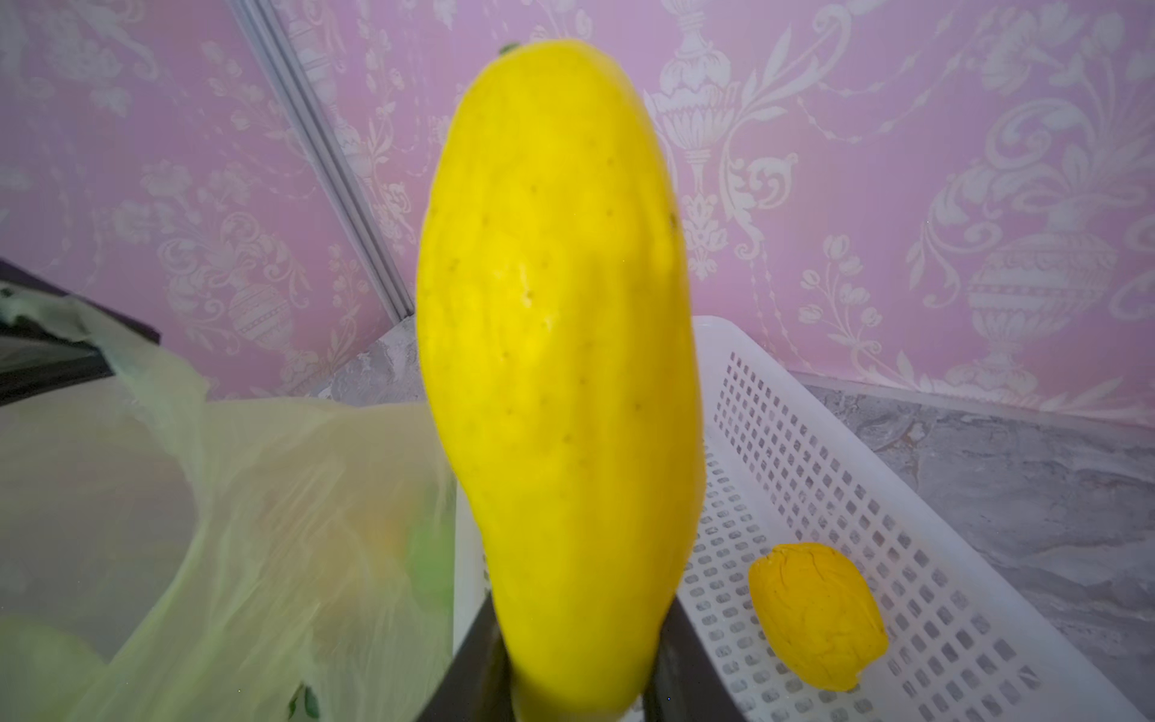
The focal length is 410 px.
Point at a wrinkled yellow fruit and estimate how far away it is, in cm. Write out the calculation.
Pixel: (816, 607)
Opposite edges: (768, 639), (869, 590)
Span in pixels = sqrt((869 - 768)^2 + (639 - 590)^2) = 112 px
Physical span: about 6.3 cm
Depth = focal length * physical span / span in pixels = 410 * 6.3 / 112 = 23.1 cm
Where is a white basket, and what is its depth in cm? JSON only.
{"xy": [976, 663], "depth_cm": 19.8}
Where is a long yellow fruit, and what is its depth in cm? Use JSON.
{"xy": [555, 337], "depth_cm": 5.0}
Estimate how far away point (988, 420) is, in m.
0.372
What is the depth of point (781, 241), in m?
0.413
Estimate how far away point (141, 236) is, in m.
0.513
